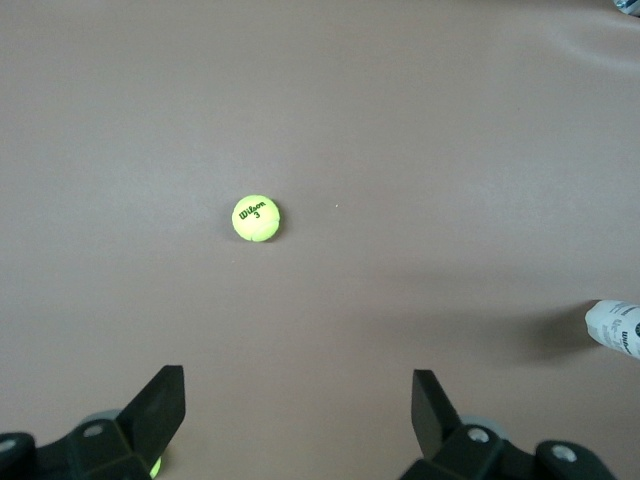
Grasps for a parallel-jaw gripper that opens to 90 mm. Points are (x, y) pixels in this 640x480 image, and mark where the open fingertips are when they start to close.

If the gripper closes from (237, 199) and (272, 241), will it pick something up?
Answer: Yes

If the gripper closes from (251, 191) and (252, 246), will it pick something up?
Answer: Yes

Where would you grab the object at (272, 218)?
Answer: [[253, 247], [261, 189]]

